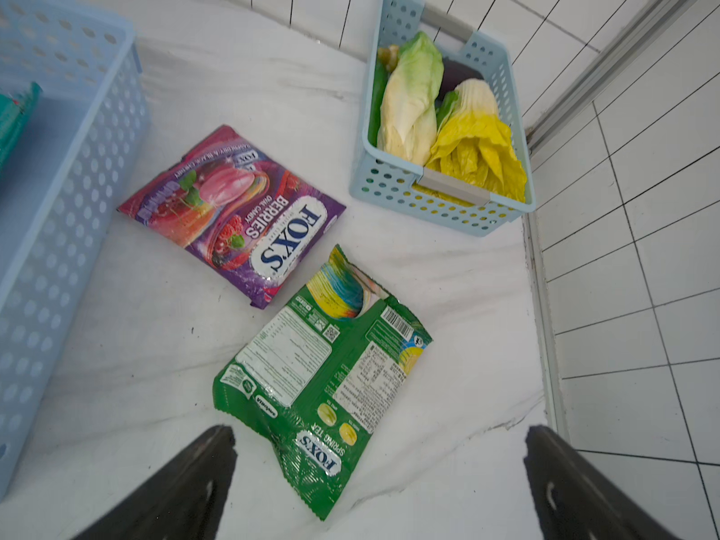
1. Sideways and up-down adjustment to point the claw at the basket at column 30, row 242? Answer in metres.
0.198 m to the left and 0.025 m up.
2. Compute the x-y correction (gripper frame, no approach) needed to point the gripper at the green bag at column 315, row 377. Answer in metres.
0.056 m to the left and 0.104 m down.
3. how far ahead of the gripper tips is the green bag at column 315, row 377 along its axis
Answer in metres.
0.129 m.
